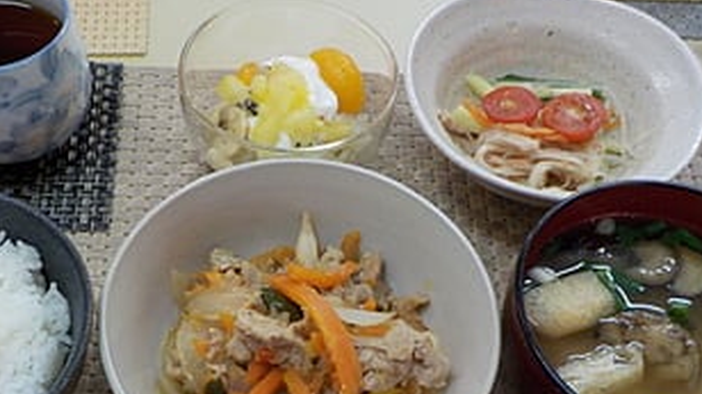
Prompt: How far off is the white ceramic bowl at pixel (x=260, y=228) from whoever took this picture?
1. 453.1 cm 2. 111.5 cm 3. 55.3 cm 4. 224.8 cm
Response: 3

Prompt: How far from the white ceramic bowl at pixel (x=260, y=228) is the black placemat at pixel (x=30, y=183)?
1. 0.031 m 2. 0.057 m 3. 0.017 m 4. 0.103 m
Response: 4

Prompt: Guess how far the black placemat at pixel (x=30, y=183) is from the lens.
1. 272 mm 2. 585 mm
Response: 2

